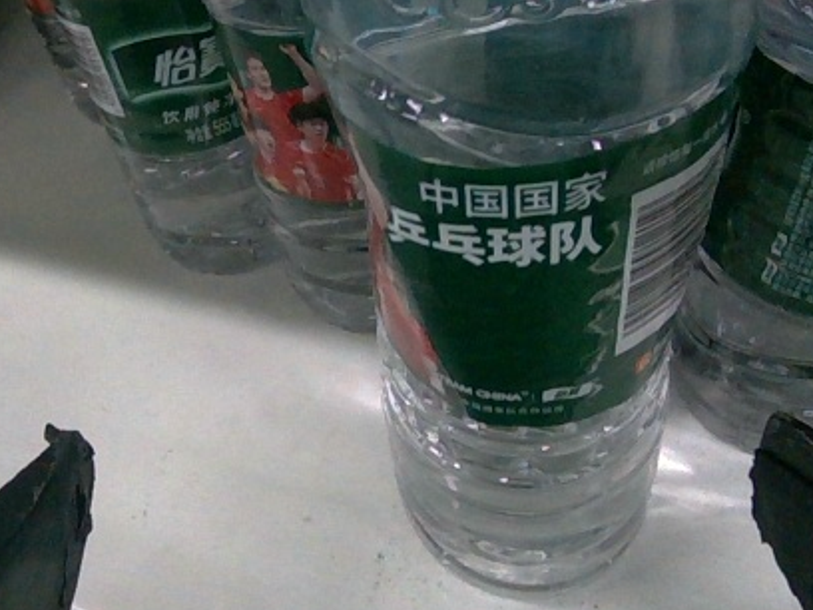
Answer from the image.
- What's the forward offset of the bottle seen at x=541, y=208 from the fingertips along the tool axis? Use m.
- 0.012 m
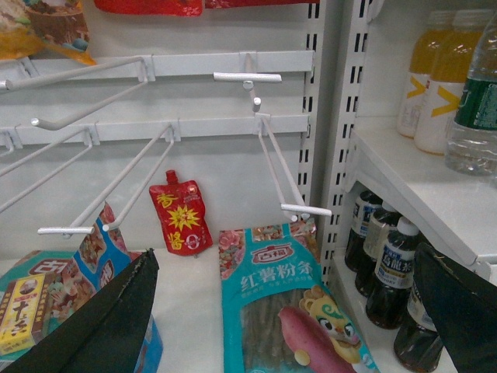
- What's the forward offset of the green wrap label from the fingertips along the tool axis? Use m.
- 0.284 m
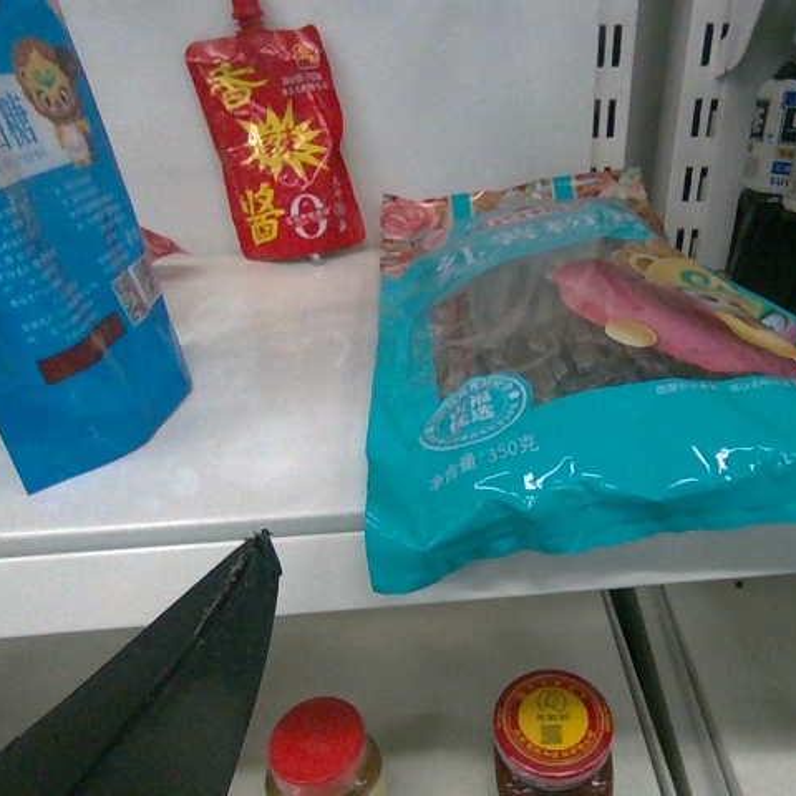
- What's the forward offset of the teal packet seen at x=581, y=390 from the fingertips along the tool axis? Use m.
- 0.131 m
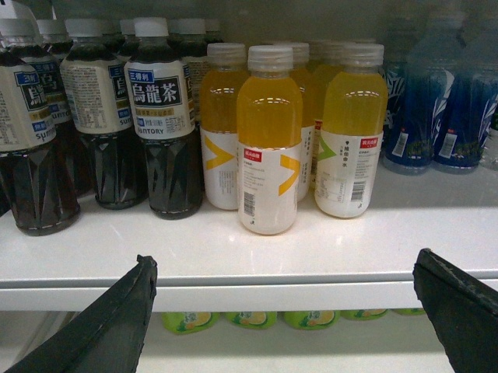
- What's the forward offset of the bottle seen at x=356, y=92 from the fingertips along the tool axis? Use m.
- 0.234 m
